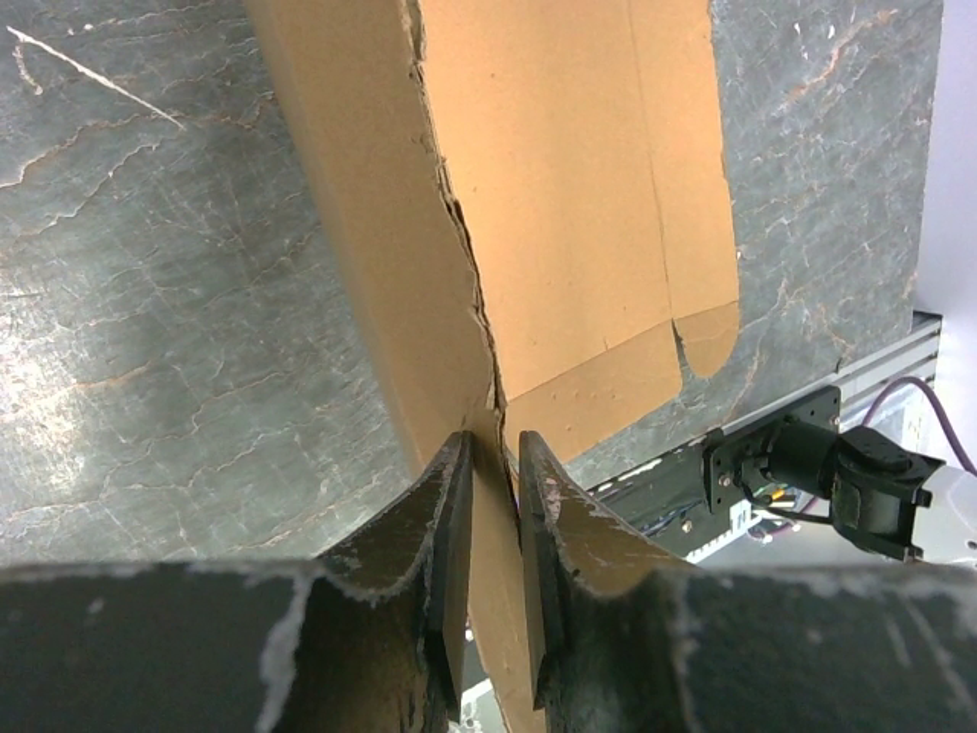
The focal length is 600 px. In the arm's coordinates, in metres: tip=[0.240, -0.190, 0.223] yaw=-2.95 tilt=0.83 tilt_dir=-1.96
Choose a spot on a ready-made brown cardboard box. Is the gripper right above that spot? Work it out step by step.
Ready-made brown cardboard box: pixel (513, 159)
Where the gripper would land: (488, 442)
Gap right in the picture ≈ 0.139 m
Gap up in the picture ≈ 0.096 m
Picture right, in the arm's axes = (cos(yaw), sin(yaw)) = (cos(-2.95), sin(-2.95)) = (-0.982, -0.190)
Picture up, in the arm's axes = (-sin(yaw), cos(yaw)) = (0.190, -0.982)
Move = gap right × picture right + gap up × picture up = 0.139 × (-0.982, -0.190) + 0.096 × (0.190, -0.982) = (-0.118, -0.121) m
Target = tip + move = (0.240, -0.190) + (-0.118, -0.121) = (0.122, -0.311) m
Distance to move = √((-0.118)² + (-0.121)²) = 0.169 m
Lined up (within 0.02 m)? 0.169 ≥ 0.02, so no
